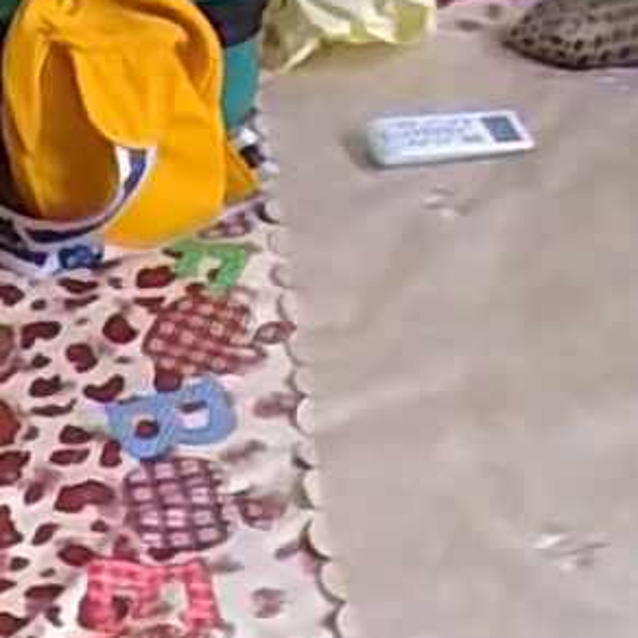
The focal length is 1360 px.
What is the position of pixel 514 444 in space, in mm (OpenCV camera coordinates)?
(121, 78, 835)

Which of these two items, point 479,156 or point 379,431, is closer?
point 379,431

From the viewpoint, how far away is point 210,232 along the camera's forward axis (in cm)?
98.5

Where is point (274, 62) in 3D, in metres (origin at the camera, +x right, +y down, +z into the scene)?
(-0.035, -0.206, 1.119)

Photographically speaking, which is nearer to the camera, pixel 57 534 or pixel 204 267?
pixel 57 534

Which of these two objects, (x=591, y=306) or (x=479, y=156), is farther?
(x=479, y=156)

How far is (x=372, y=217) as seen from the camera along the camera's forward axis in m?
1.025

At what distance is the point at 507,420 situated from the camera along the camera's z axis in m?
0.856

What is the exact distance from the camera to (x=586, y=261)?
0.988 metres

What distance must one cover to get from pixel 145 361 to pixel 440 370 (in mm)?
193

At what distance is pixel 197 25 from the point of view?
3.009ft

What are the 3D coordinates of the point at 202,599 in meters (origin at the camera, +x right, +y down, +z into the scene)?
(-0.064, 0.152, 0.736)

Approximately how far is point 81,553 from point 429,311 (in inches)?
12.33

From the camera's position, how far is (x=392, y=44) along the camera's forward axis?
3.801ft

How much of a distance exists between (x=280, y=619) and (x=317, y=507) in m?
0.084

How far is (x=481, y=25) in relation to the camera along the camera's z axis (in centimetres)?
124.5

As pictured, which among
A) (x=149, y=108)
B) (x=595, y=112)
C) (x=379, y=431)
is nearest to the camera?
(x=379, y=431)

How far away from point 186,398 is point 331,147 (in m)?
0.290

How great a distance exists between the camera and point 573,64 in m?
1.204

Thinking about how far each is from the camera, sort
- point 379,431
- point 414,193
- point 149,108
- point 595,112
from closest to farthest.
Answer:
point 379,431, point 149,108, point 414,193, point 595,112

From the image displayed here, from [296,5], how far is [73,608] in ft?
1.920

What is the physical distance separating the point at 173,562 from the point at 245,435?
113 mm

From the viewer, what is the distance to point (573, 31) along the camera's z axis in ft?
3.912
